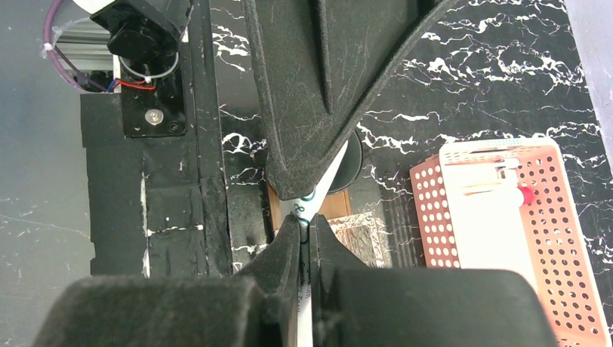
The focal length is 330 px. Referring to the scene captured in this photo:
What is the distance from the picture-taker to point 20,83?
366 mm

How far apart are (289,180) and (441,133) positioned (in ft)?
1.479

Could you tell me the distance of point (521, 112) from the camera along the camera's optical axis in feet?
1.860

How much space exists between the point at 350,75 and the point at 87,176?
362 millimetres

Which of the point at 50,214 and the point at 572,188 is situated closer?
the point at 50,214

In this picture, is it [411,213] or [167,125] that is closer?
[167,125]

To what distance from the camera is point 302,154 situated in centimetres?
12.0

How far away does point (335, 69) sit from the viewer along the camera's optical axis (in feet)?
0.371

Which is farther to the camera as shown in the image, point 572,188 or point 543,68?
point 543,68

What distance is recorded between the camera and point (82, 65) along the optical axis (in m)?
0.390

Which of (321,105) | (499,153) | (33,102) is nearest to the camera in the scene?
(321,105)

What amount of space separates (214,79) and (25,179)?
0.775 ft

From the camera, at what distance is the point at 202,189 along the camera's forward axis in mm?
397

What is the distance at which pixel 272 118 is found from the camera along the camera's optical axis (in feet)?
0.368

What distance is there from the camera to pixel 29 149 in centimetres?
35.5

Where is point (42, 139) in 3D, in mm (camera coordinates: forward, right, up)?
(360, -290, 37)

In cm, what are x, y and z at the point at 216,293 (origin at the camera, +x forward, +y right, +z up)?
(3.2, -0.9, -1.2)

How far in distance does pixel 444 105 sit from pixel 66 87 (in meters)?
0.519

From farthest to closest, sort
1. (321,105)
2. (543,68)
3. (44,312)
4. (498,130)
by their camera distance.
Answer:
1. (543,68)
2. (498,130)
3. (44,312)
4. (321,105)

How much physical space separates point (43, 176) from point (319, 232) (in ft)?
1.231

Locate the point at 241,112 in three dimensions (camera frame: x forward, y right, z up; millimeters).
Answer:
(429, -84, 80)

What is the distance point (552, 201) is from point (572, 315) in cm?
16.1

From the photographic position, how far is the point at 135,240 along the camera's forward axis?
1.194ft
